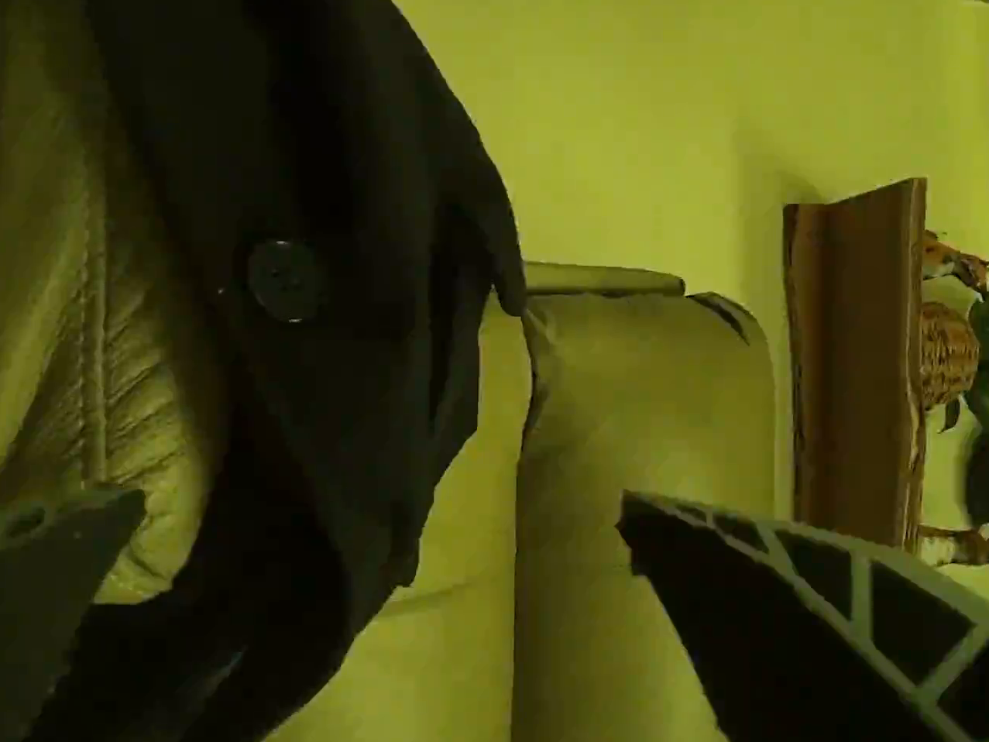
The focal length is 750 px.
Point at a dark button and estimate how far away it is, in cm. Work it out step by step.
Pixel: (283, 279)
Edges: (284, 323), (288, 240)
Span in the image = √((288 − 284)² + (323 − 240)²) = 83 px
True span ≈ 2.0 cm
Depth = focal length × true span ÷ span in the image = 750 × 2.0 ÷ 83 = 18.1 cm
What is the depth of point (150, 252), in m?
0.174
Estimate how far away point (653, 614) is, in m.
0.665
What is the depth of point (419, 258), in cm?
19.9
